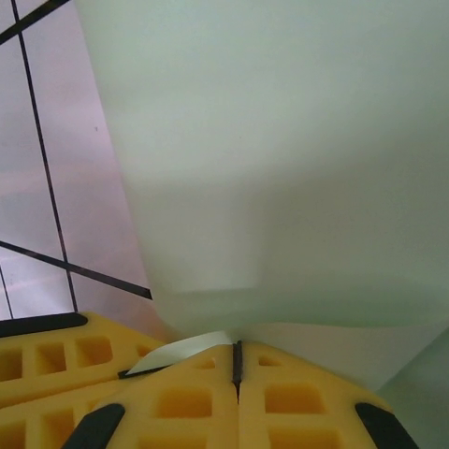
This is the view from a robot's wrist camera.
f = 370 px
| gripper move toward the sheet at pixel [305, 159] | 1.4 cm right, then 5.1 cm up, then 0.8 cm forward |
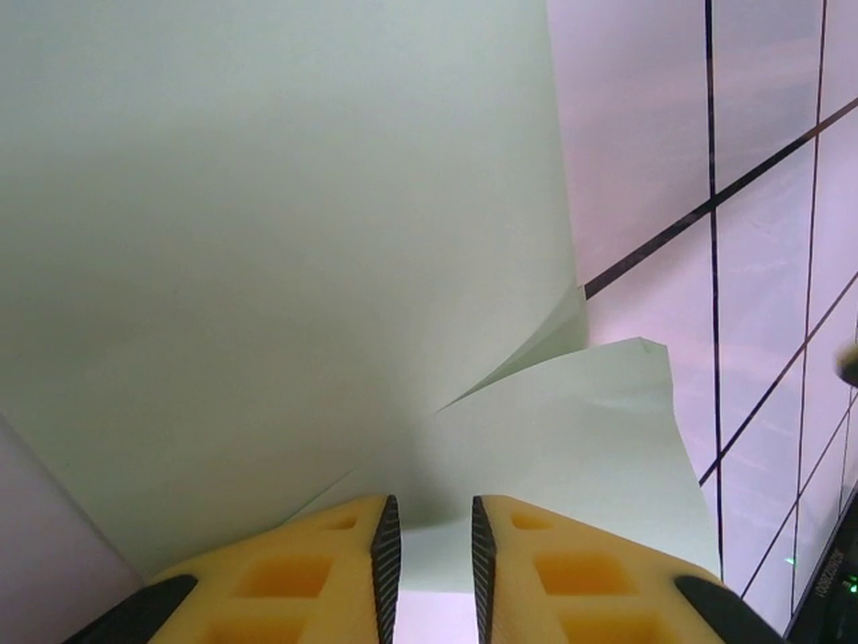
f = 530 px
| gripper move toward the sheet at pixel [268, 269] | 2.3 cm left, then 4.7 cm up, then 0.0 cm forward |
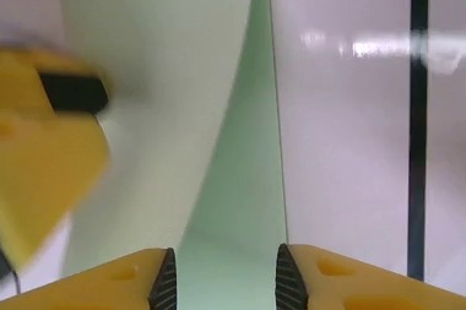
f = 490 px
| gripper move toward the paper at pixel [174, 26] | 1.5 cm left, then 2.3 cm up, then 7.6 cm forward |
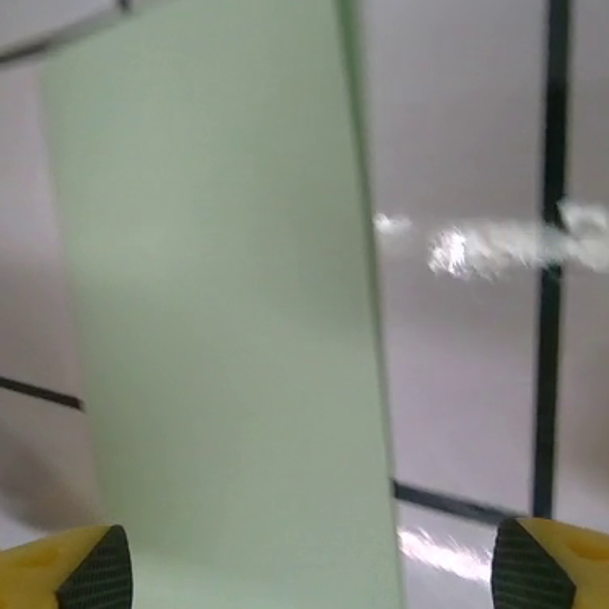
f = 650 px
| gripper move toward the paper at pixel [215, 329] | 2.1 cm left, then 0.3 cm up, then 6.4 cm forward |
